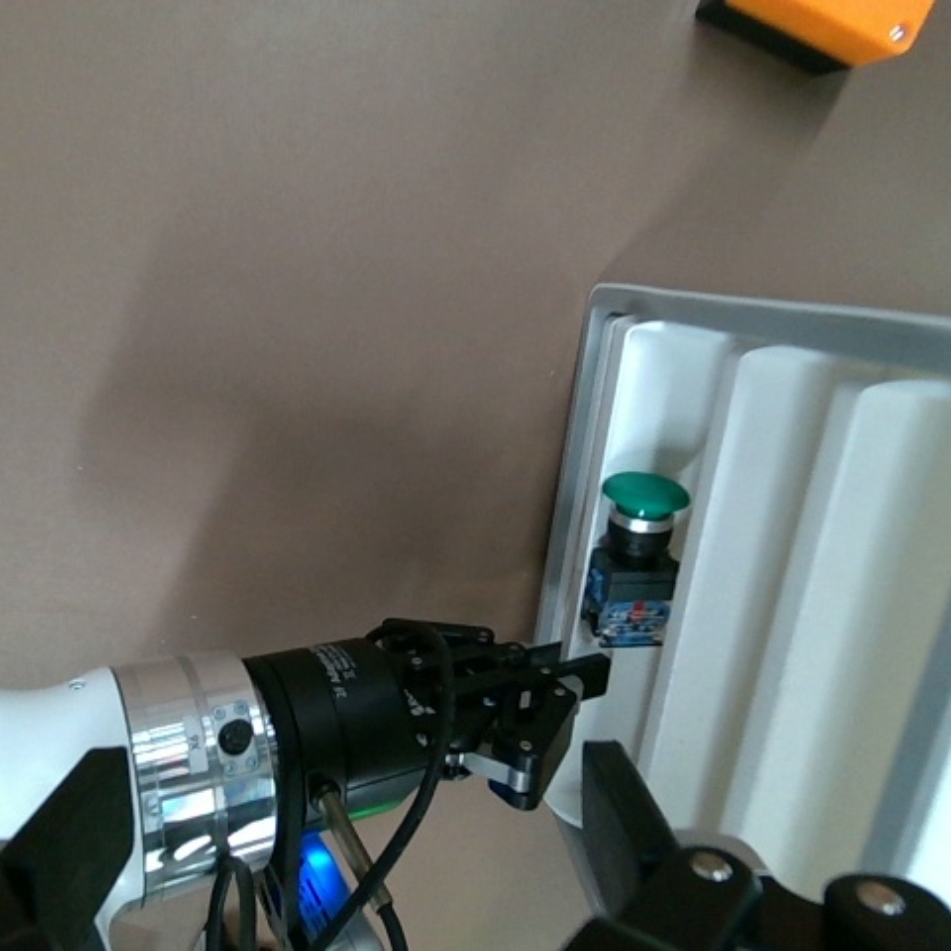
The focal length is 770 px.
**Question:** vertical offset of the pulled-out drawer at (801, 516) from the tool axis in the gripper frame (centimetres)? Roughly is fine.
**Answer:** The up/down move of the end effector in its own frame that lines it up with the pulled-out drawer at (801, 516) is 4 cm up.

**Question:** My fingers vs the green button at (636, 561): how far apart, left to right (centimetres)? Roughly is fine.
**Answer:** Best guess: 11 cm to the right.

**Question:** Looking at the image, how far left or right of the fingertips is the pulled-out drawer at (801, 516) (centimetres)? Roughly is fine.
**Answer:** For the pulled-out drawer at (801, 516): 14 cm to the right.

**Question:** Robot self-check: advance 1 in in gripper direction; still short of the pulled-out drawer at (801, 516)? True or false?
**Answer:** True

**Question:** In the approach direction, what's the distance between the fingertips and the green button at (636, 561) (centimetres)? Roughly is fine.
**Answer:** Looks like 17 cm.

